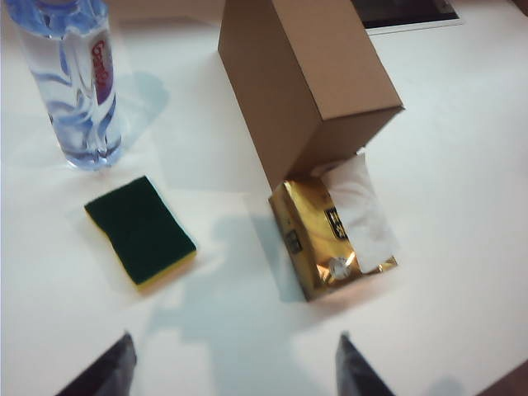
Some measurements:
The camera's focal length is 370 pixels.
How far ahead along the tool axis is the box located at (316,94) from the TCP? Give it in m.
0.27 metres.
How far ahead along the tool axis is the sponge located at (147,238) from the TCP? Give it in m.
0.25 metres.
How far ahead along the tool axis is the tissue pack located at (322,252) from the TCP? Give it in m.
0.26 metres.
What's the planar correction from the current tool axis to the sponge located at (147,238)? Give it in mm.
121 millimetres left, then 144 millimetres down.
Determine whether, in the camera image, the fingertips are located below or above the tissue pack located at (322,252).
Below.
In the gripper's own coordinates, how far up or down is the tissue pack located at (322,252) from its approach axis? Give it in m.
0.17 metres down.
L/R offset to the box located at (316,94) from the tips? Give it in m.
0.05 metres right.
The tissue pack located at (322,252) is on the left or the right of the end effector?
Right.
